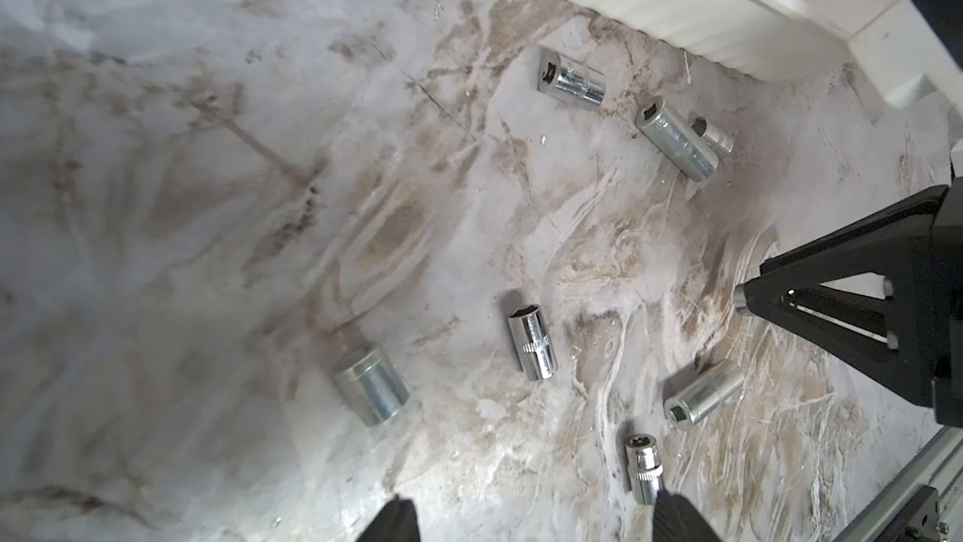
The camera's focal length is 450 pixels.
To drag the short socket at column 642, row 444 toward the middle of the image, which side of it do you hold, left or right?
left

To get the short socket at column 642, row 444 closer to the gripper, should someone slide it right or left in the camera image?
left

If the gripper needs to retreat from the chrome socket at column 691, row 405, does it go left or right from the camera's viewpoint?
left

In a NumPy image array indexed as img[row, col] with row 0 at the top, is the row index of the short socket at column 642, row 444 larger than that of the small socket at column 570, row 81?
yes

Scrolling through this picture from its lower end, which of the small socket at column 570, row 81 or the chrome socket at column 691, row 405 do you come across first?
the chrome socket

